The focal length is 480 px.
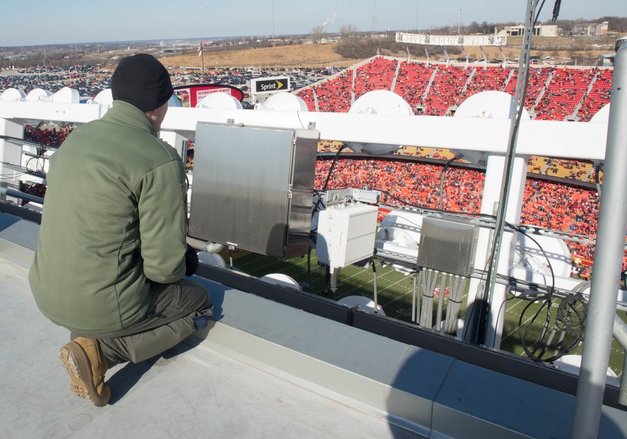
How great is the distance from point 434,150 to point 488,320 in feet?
80.9

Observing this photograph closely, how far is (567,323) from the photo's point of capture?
279 cm

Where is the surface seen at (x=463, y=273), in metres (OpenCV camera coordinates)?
(0.96, 0.35, 3.04)

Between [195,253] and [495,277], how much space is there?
182 cm

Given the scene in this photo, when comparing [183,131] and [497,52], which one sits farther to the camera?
[497,52]

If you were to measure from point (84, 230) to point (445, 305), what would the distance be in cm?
950

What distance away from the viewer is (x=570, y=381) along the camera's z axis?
2012 millimetres

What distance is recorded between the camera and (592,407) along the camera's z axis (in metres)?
1.25

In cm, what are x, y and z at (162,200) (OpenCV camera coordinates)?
(-53, -6, 166)

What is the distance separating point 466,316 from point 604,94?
28.2m

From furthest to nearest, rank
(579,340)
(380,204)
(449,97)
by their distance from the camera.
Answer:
(449,97), (380,204), (579,340)

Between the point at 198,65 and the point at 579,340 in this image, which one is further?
the point at 198,65

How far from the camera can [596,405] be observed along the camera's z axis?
125 centimetres

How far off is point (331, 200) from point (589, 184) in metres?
19.3

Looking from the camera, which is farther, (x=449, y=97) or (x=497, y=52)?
(x=497, y=52)

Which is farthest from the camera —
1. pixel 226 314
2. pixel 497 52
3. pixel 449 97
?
pixel 497 52

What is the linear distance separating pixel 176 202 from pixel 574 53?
45.8m

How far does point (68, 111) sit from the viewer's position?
5.95m

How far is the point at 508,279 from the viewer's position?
3.02m

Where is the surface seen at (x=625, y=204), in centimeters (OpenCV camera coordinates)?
(70, -3, 106)

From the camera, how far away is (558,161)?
22.9 m

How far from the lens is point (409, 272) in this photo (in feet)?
39.9

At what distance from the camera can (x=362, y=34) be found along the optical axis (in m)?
72.8
